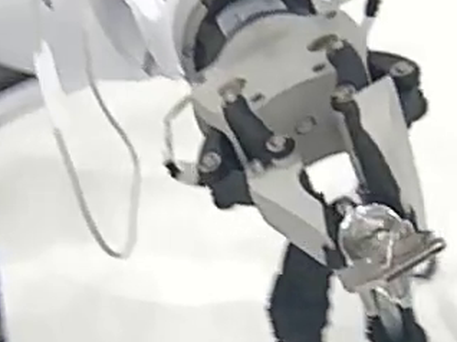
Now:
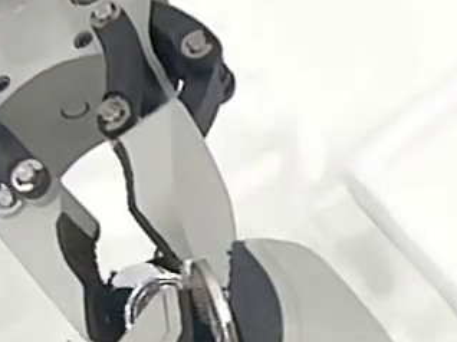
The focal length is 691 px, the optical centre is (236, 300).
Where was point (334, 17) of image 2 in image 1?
[446, 163]
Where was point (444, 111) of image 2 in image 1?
out of view
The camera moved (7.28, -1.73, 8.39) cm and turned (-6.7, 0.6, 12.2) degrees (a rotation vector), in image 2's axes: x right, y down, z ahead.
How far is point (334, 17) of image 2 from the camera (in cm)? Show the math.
Match in image 1: (446, 163)
Lens distortion: small
With the camera's turn undone = (446, 163) rotated by (6.7, -0.6, -12.2) degrees = (402, 35)
Parallax in x = 402 − 334 = 68 px
Pixels from centre = 402 − 236 = 166 px
Depth = (focal length × move right − pixels from centre × move ahead) / parallax = (691 × 7.28 − 166 × 8.39) / 68 = (5030.48 − 1392.74) / 68 = 3637.74 / 68 = 53.5 cm
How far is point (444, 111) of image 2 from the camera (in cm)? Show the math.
Match in image 1: out of view, so can't triangulate
Depth by eye ≈ 44.4 cm
